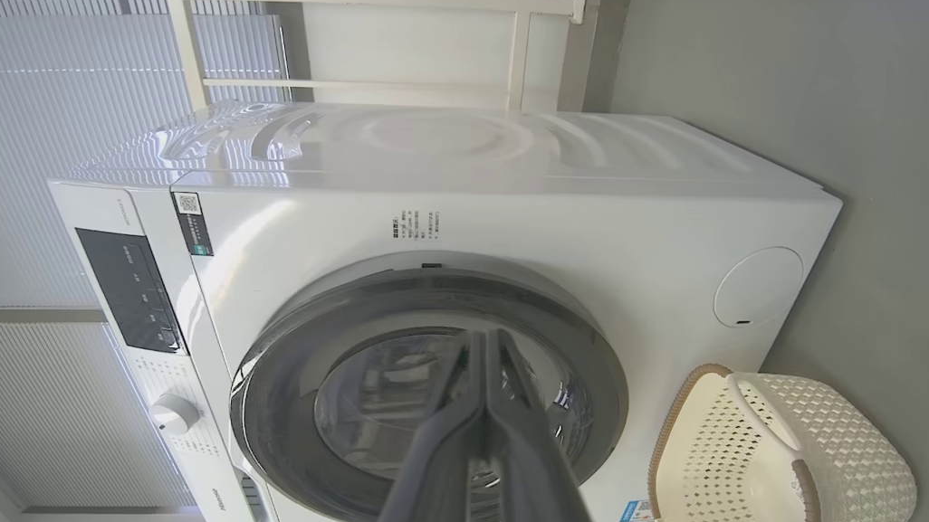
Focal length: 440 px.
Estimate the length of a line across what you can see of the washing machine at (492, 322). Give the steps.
True size ≈ 75.2 cm
Opposite edges: (109, 318), (780, 326)
Size in the image = √((780 - 109)² + (326 - 318)²) = 671 px
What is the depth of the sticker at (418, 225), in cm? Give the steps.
True size ≈ 4.5 cm
Opposite edges: (391, 225), (440, 225)
Size in the image = 440 - 391 = 49 px
Distance = focal length × true size / size in the image = 440 × 4.5 / 49 = 40.4 cm
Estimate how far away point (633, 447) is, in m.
0.612
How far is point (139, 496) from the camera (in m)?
1.683
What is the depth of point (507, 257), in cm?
43.6
